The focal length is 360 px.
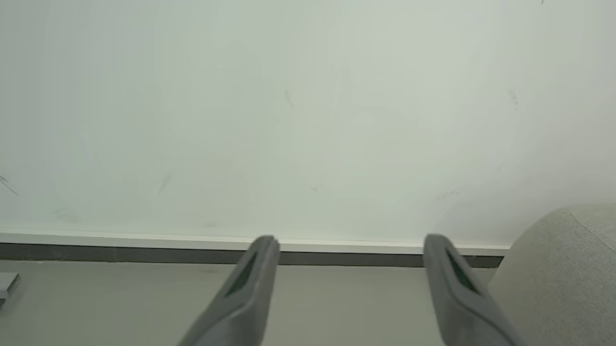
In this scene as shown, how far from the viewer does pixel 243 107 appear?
64.3 cm

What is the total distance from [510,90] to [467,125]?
99 millimetres

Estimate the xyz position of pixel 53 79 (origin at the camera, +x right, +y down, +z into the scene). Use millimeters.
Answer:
(-385, -140, 593)

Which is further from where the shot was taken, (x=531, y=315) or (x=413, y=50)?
(x=413, y=50)

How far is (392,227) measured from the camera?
79.7cm

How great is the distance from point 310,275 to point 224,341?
74.1cm

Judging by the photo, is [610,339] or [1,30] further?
[1,30]

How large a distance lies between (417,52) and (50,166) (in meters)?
0.66

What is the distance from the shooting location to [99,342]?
58.4 centimetres

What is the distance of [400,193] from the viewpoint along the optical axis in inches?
29.76

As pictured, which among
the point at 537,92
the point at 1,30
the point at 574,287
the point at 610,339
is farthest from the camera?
the point at 537,92

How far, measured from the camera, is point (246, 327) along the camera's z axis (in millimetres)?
82

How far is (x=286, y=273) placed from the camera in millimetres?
781

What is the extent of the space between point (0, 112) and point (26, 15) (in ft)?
0.53

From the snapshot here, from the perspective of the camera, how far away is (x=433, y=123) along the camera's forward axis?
2.270ft

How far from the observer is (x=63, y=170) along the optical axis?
2.154 ft

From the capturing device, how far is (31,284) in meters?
0.67

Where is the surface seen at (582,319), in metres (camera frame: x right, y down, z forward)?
(0.373, 0.197, 0.433)

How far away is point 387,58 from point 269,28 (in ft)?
0.65

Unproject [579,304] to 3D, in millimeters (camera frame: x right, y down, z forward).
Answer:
(375, 179, 445)

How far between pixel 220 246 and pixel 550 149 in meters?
0.73

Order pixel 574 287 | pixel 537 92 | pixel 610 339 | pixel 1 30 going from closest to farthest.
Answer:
pixel 610 339
pixel 574 287
pixel 1 30
pixel 537 92
